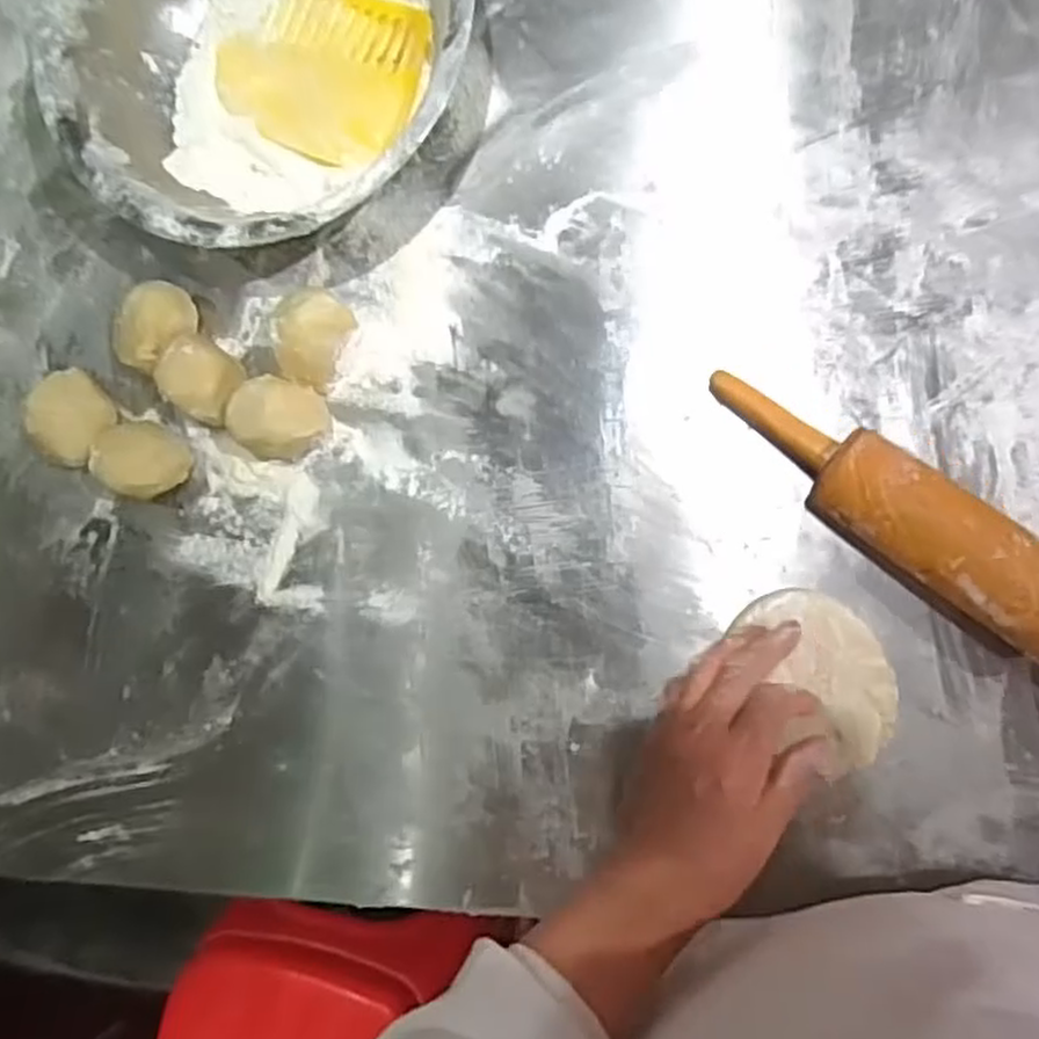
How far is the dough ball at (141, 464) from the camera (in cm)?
56.7
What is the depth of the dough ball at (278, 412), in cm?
55.4
